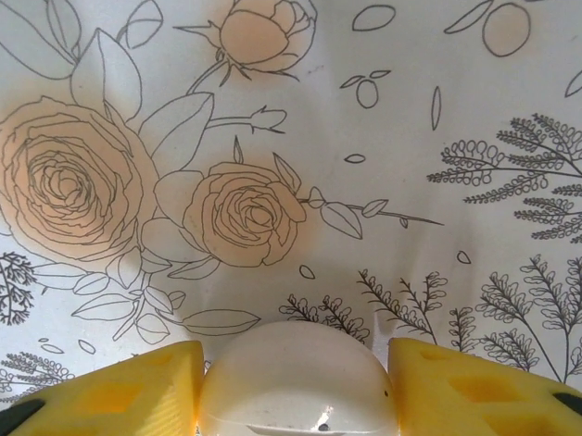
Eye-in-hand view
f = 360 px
Q: Hey, which is nearer the camera, pixel x=42, y=150 or pixel x=42, y=351?
A: Pixel x=42, y=150.
Q: Give the depth of pixel x=315, y=181 relative to the camera. Use centimeters.
A: 8.1 centimetres.
Q: Under 10 centimetres from the camera, the glossy white round disc at x=296, y=368?
A: Yes.
Q: How far is pixel x=155, y=256 from me, looking through this camera, in centimeters?
A: 9.0 centimetres.
